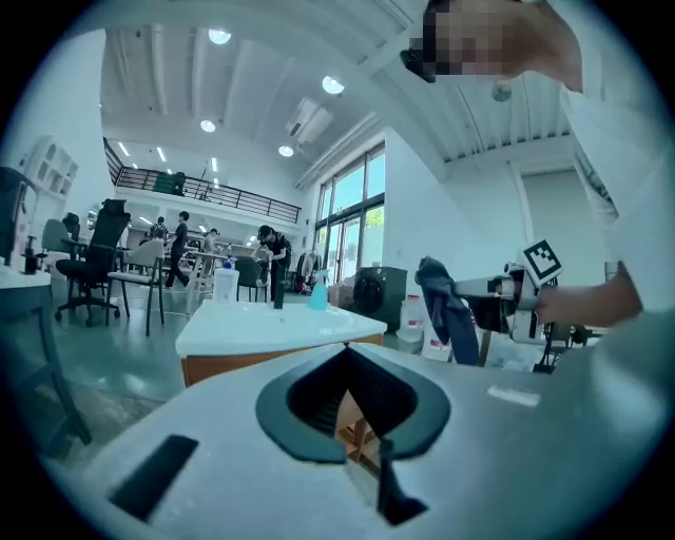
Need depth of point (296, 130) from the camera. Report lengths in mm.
Roughly 3689 mm.

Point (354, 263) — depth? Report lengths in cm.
About 413.6 cm from the camera.

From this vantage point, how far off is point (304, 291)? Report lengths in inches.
It's about 196.3 in away.

